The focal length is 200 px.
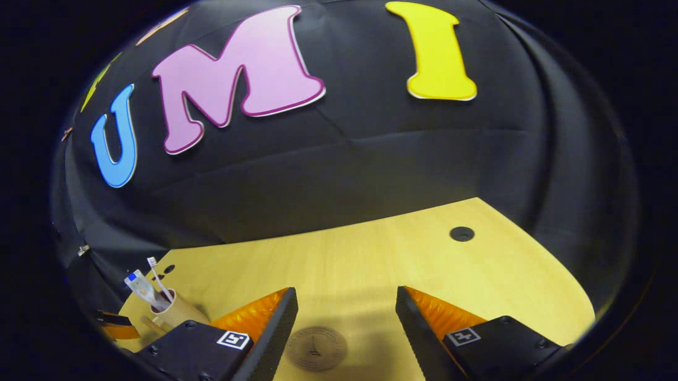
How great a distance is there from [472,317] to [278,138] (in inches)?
15.46

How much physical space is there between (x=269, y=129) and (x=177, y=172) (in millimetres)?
268

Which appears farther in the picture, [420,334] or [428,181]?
[428,181]

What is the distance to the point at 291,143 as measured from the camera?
0.361m

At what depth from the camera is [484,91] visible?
30.0 centimetres

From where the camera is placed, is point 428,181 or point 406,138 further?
point 428,181

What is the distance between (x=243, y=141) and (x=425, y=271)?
42.8cm

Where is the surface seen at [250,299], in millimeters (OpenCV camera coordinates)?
(-171, 235, 299)

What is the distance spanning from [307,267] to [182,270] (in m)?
0.429

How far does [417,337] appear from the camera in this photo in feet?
0.251

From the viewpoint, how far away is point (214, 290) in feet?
1.084

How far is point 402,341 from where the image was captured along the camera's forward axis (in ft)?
0.564

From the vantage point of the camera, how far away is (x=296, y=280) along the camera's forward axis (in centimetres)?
34.0

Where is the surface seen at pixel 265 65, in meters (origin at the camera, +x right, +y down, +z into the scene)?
(-0.129, -0.258, 0.271)

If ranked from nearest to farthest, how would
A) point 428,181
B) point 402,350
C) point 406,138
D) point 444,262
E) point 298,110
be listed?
point 402,350, point 444,262, point 298,110, point 406,138, point 428,181

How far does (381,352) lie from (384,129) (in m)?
0.411

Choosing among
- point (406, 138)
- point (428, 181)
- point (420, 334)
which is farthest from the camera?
point (428, 181)

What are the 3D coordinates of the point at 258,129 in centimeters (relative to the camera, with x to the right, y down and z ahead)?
(-15.0, -13.2, 33.8)

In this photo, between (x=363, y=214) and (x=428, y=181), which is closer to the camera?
(x=428, y=181)

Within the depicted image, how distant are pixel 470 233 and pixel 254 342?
414 mm

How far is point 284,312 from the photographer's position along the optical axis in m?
0.103

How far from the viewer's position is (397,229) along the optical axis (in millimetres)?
426

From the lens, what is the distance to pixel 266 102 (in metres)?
0.311
